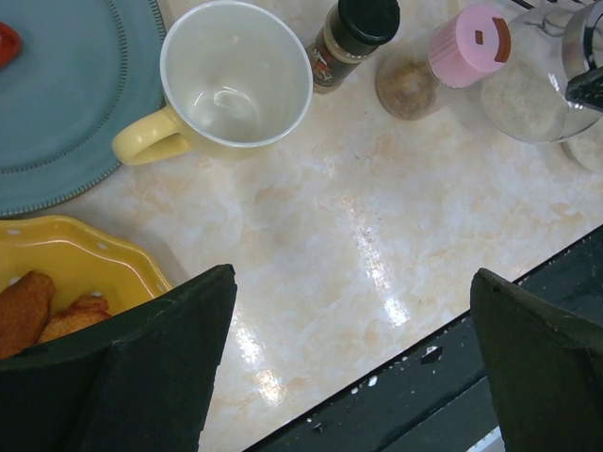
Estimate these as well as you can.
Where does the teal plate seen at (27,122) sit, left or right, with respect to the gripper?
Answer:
My answer: left.
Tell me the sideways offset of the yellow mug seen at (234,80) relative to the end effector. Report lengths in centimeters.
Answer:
For the yellow mug seen at (234,80): 8.5 centimeters left.
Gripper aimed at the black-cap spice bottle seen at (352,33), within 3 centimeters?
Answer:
Yes.
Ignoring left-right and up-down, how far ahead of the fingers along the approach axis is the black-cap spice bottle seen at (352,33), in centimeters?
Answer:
Roughly 16.5 centimeters ahead of the tips.
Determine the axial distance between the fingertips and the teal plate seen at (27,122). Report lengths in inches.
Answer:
5.5 inches in the pointing direction.
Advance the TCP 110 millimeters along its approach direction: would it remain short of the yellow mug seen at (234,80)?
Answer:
Yes.
